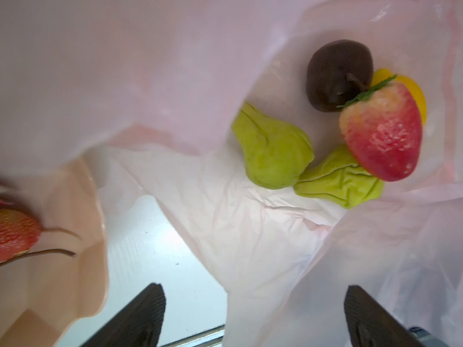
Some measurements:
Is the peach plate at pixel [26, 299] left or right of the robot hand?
left
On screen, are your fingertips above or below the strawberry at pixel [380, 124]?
below
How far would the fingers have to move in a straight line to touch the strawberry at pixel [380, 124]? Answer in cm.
14.4
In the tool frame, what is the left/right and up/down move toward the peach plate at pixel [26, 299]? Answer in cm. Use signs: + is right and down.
-20.6, 8.3
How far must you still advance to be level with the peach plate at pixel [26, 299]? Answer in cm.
5.6
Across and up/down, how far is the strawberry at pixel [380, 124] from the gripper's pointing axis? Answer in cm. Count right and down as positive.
9.5, -5.4
